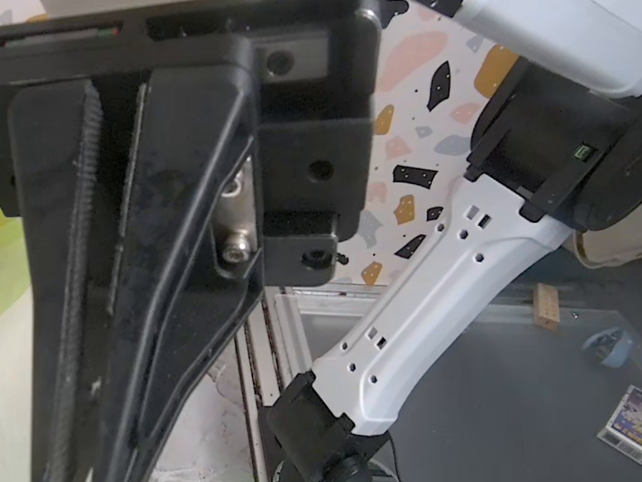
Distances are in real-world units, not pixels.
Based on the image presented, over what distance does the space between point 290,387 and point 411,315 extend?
0.397ft

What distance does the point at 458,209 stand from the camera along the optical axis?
45.1 centimetres

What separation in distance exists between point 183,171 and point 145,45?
3.3 centimetres

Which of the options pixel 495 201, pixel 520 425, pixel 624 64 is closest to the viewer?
pixel 624 64

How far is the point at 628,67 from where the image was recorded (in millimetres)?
363

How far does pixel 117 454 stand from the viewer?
0.088 meters

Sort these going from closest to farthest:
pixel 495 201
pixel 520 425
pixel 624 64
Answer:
pixel 624 64, pixel 495 201, pixel 520 425

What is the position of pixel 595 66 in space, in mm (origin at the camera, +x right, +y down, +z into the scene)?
(126, -79, 350)

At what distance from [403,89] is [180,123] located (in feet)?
2.042

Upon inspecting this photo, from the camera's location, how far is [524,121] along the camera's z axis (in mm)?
424

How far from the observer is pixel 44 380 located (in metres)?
0.089

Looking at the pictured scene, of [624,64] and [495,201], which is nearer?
[624,64]

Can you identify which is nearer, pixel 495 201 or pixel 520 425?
pixel 495 201

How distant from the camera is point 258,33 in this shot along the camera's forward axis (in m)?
0.125

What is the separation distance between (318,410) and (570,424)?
0.388 metres

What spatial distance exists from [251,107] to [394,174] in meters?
0.661

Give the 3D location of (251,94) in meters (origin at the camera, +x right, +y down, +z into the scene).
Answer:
(-0.015, -0.027, 0.115)

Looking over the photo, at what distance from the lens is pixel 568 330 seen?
88.5cm

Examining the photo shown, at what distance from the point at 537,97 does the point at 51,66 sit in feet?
1.157

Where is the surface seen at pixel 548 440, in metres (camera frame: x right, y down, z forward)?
(0.234, 0.211, 0.723)

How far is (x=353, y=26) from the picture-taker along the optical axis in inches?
4.93

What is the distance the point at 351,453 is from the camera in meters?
0.475
